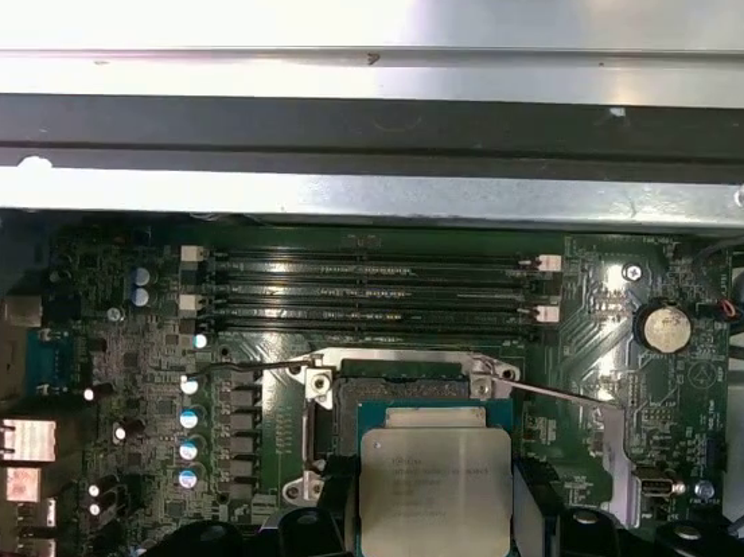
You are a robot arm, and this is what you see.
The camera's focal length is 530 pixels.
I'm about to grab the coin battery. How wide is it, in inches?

1.0 inches

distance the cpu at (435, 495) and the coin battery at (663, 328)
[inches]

5.4 inches

